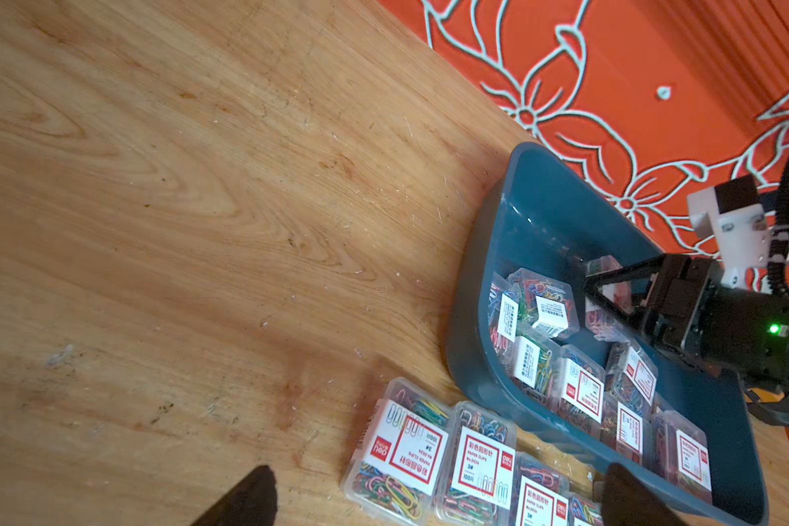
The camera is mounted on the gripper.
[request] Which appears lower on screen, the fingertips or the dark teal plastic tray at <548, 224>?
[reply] In the photo, the fingertips appear lower than the dark teal plastic tray at <548, 224>.
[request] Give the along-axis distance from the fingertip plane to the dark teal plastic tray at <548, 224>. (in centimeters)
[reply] About 31.5 cm, forward only.
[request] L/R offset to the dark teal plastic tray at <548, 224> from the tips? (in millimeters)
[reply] 126 mm right, more or less.
